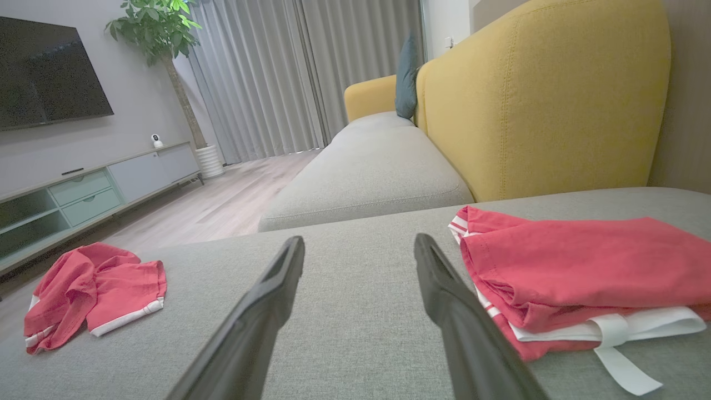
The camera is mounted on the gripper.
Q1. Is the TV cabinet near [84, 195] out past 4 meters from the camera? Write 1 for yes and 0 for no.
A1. 0

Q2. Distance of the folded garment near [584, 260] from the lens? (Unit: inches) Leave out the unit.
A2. 9.0

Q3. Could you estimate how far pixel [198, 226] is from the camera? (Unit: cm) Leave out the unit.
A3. 181.0

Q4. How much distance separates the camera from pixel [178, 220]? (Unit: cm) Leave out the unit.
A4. 200.2

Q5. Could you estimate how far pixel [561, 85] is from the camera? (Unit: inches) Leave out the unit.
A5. 17.8

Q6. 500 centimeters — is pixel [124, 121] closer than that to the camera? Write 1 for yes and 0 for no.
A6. 1

